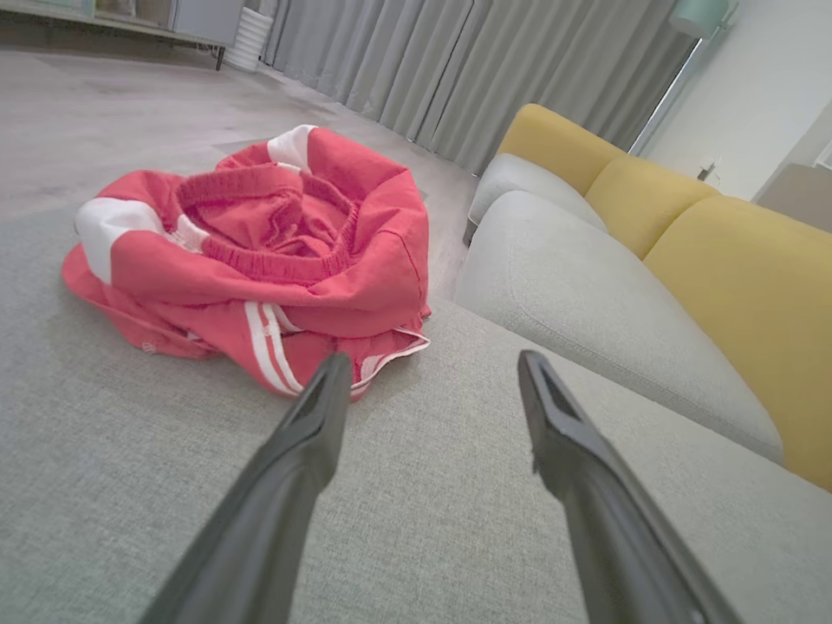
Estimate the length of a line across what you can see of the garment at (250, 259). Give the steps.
Actual size ≈ 21.5 cm
Endpoints: (69, 254), (427, 264)
Size in pixels = √((427 − 69)² + (264 − 254)²) = 358 px
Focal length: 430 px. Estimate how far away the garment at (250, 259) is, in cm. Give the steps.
Distance = focal length × actual size ÷ size in pixels = 430 × 21.5 ÷ 358 = 25.8 cm
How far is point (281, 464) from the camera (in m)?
0.072
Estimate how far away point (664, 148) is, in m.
2.662
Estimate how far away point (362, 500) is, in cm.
20.6
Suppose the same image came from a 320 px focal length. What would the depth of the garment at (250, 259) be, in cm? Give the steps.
Distance = focal length × actual size ÷ size in pixels = 320 × 21.5 ÷ 358 = 19.2 cm
